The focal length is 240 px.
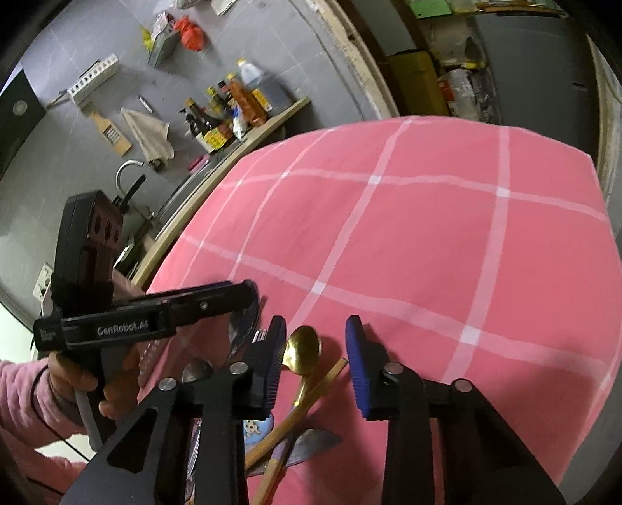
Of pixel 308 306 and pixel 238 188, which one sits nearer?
pixel 308 306

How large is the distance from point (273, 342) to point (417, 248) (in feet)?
0.32

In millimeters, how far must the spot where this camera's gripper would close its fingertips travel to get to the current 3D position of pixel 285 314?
36

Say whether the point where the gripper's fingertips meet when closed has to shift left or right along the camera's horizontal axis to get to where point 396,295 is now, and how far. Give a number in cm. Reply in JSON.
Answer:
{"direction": "right", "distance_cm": 4.5}

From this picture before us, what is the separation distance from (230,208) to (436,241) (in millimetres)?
255

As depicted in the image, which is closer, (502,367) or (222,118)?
(502,367)

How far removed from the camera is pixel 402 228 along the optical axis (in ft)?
0.48

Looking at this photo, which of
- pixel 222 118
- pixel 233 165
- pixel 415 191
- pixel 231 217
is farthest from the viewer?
pixel 222 118

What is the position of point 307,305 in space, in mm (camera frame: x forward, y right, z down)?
(155, -3, 28)

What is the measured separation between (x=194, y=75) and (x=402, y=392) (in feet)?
4.24

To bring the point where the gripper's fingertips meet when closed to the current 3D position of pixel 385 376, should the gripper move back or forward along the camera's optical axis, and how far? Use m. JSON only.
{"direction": "back", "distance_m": 0.055}

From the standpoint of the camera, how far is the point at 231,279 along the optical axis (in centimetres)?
21.8

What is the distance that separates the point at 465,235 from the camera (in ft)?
0.39

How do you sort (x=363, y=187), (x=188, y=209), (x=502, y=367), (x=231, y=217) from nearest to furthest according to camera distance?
(x=502, y=367)
(x=363, y=187)
(x=231, y=217)
(x=188, y=209)

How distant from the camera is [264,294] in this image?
0.594 ft

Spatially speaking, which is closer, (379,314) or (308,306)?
(379,314)

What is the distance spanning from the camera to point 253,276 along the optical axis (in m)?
0.20

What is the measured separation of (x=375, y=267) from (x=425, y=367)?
68 mm

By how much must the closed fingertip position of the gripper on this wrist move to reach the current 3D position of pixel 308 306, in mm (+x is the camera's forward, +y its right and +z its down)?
(25, -4, -8)

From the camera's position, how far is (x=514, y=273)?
0.09m

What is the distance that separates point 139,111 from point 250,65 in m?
0.56

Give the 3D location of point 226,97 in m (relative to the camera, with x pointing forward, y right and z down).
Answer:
(0.764, -0.352, -0.676)

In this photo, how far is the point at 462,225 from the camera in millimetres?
122

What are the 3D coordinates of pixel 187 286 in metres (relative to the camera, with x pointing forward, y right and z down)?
(0.266, -0.154, 0.029)

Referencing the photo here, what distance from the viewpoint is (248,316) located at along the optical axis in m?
0.18

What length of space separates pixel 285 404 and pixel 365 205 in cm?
14.8

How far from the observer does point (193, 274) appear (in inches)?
10.68
